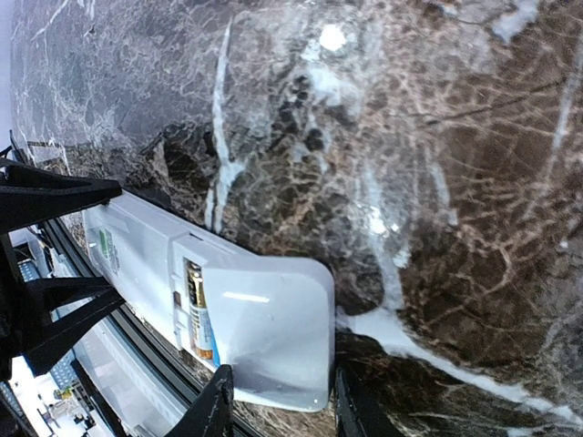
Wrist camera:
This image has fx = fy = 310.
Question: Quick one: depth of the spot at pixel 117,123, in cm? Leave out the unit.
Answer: 13.6

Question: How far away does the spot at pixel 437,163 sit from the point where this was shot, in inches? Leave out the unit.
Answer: 2.4

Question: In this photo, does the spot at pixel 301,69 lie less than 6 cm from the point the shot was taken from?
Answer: no

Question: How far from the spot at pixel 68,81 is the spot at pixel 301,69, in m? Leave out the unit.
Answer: 0.195

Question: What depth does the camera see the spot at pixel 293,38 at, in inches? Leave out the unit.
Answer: 2.8

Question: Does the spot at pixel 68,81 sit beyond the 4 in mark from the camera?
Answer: yes

